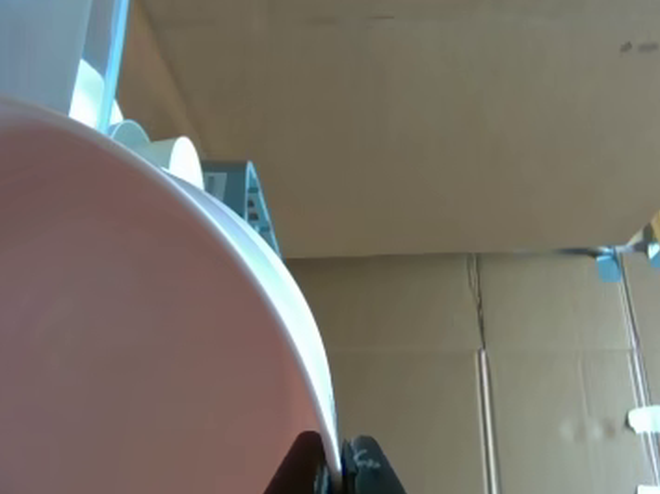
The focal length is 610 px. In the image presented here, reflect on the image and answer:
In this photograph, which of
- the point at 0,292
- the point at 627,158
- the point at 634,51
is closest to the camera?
the point at 0,292

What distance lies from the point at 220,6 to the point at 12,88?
39.2cm

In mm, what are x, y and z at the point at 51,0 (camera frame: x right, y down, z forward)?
(-133, -118, 288)

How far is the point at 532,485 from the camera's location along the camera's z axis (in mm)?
1187

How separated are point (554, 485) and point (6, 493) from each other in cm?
125.4

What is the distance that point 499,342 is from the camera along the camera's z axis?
1302mm

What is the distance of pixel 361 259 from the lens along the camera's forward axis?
1357mm

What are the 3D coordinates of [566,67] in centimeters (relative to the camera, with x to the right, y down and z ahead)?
(27.9, -21.2, 70.8)

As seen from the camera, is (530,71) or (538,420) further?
(538,420)

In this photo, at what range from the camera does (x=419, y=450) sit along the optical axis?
3.958 feet

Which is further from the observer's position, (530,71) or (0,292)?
(530,71)

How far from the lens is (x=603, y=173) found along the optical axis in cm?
93.7

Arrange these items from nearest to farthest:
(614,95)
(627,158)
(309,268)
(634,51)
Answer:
(634,51) → (614,95) → (627,158) → (309,268)

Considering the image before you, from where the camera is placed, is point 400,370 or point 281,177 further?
point 400,370

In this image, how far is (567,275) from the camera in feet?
4.52

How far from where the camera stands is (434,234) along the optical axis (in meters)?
1.13

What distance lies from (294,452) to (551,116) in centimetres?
79.4

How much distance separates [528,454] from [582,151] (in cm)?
65.3

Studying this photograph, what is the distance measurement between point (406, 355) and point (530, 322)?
0.29 metres

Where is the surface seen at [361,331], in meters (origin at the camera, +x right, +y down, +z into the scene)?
(0.067, 0.181, 1.292)

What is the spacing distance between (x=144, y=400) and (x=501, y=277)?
4.296ft

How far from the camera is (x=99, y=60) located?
0.28 meters

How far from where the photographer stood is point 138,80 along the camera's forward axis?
23.86 inches
